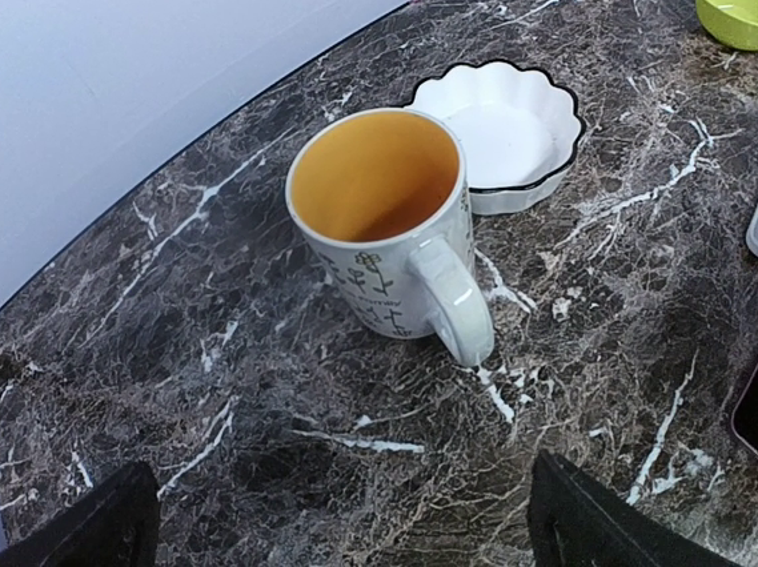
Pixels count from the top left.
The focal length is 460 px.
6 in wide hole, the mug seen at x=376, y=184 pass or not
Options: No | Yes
Yes
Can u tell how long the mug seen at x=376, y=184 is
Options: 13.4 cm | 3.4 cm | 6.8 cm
13.4 cm
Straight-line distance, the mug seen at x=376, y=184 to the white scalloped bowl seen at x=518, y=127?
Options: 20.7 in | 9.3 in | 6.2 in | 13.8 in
6.2 in
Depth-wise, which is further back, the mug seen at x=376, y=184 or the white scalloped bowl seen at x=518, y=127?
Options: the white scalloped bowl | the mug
the white scalloped bowl
